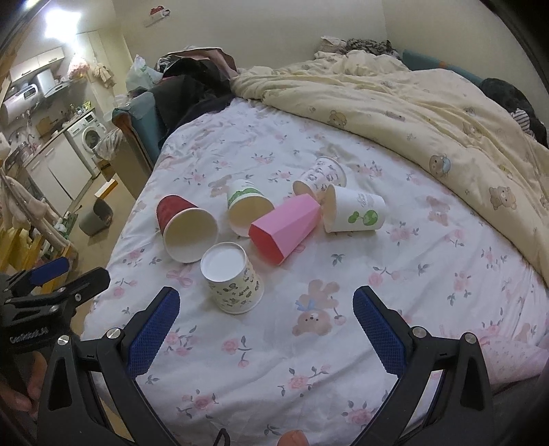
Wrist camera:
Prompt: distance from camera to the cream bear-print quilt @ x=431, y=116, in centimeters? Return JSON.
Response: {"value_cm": 38.4}

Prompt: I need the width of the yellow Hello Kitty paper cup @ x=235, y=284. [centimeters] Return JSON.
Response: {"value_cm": 5.4}

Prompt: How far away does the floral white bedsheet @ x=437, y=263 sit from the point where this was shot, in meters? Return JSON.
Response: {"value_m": 0.222}

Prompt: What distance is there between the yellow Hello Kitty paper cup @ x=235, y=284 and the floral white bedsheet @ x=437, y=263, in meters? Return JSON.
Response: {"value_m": 0.275}

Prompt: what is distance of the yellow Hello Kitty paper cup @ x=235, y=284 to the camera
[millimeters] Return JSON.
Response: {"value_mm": 217}

